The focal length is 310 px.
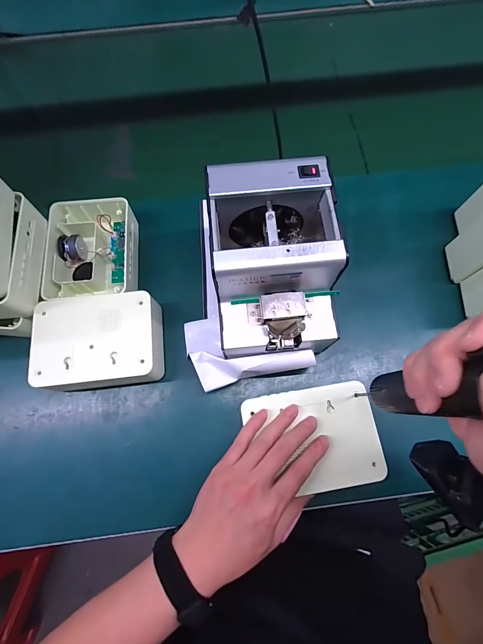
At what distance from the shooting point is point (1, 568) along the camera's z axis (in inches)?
29.26

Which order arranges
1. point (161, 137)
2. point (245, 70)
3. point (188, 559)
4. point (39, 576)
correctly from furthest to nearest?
point (39, 576), point (245, 70), point (161, 137), point (188, 559)

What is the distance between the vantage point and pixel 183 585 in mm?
269

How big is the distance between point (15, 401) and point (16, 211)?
230 millimetres

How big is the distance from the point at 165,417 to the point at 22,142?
19.60 inches

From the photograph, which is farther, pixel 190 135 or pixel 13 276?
pixel 190 135

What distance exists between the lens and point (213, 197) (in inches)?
11.98

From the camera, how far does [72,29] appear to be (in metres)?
0.580

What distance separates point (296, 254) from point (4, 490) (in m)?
0.424

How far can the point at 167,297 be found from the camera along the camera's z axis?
42.5cm

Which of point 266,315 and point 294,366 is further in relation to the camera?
point 294,366

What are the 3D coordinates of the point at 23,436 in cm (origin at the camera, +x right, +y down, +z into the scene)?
(-26.8, 14.0, 37.9)

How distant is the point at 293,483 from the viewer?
28.7 centimetres

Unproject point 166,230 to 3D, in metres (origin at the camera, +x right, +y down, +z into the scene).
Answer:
(-0.114, -0.138, 0.466)

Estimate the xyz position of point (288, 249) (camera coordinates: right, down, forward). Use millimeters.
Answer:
(43, -66, 284)

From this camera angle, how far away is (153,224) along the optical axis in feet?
1.526

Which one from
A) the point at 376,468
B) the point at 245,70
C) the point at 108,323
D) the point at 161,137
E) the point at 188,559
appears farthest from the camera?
the point at 245,70

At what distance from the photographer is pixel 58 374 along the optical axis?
0.345m

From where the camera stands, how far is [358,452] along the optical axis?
0.322m

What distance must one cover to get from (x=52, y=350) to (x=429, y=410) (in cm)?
36.8

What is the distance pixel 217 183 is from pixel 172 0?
1.979ft

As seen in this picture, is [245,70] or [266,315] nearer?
[266,315]

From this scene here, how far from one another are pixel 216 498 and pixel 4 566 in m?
0.839
